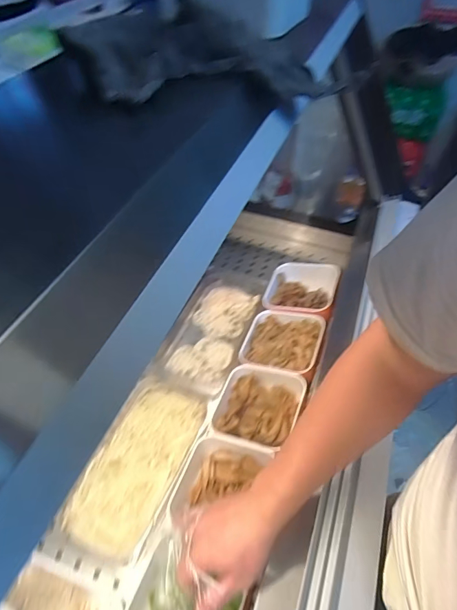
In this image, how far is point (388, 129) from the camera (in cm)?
156.0

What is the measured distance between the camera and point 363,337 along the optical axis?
16.26 inches

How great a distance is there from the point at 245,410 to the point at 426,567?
394 millimetres

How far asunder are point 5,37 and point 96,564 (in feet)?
2.43

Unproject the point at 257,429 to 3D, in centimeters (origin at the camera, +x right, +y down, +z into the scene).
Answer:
(5.2, 22.2, 69.2)

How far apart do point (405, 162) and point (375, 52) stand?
433 millimetres

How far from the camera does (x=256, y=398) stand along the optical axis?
2.372 ft

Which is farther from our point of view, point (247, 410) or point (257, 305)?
point (257, 305)

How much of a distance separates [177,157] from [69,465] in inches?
11.96

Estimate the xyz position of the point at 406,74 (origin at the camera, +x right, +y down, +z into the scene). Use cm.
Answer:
(67.6, -87.7, 147.1)

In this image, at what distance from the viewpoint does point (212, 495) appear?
63.5cm

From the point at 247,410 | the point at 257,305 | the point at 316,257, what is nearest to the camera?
the point at 247,410

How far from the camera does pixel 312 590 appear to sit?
1.424 ft

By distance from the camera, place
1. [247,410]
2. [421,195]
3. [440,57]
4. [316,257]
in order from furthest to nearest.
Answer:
[421,195] → [440,57] → [316,257] → [247,410]

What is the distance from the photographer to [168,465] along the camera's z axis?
671mm

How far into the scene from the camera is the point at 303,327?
0.80m

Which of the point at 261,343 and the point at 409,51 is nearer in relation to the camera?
the point at 261,343

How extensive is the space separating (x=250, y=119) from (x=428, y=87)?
1518mm

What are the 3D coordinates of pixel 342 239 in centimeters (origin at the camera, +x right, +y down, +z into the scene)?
(33.1, -19.1, 112.5)

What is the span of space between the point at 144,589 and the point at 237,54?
26.76 inches

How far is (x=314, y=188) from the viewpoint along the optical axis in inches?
53.06

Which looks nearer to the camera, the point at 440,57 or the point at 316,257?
the point at 316,257

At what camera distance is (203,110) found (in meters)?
0.35
